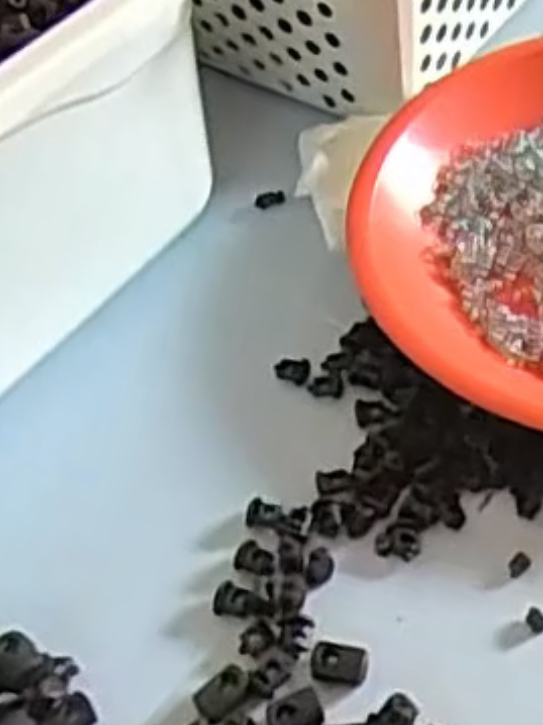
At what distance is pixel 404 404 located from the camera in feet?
1.259

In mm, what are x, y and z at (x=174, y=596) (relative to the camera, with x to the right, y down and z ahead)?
(-28, 68, 364)

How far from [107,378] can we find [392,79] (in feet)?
0.515

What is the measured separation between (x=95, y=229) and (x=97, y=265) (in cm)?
1.5

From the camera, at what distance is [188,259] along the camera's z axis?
448mm

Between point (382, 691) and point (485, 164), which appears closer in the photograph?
point (382, 691)

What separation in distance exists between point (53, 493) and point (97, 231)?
9.1 cm

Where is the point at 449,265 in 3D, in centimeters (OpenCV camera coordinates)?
(6.4, -3.5, 42.2)

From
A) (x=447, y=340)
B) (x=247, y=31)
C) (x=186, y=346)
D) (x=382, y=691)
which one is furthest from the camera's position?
(x=247, y=31)

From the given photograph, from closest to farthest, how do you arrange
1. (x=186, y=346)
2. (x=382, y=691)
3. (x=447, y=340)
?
(x=382, y=691) < (x=447, y=340) < (x=186, y=346)

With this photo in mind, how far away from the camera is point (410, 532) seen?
0.360m

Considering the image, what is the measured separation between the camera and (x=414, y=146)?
1.452 ft

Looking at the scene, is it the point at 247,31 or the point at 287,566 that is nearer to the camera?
the point at 287,566

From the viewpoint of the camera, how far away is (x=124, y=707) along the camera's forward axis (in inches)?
13.41

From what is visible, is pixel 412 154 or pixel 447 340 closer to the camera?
pixel 447 340

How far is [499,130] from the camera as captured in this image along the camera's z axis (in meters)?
0.460

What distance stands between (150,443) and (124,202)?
8.6cm

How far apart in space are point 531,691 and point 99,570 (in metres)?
0.131

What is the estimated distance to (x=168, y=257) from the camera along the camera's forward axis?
1.469ft

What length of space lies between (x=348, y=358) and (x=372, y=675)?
0.362 ft

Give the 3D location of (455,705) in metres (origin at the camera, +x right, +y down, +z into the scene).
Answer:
(0.050, 0.091, 0.326)

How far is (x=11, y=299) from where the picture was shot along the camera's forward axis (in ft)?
1.317

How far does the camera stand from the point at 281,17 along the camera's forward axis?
45.0 cm
